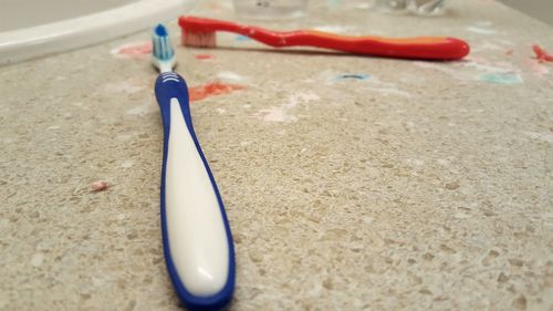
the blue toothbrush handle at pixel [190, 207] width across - 1.9 centimeters
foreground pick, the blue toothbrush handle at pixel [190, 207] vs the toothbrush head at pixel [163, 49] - the blue toothbrush handle
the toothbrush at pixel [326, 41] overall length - 15.9 centimeters
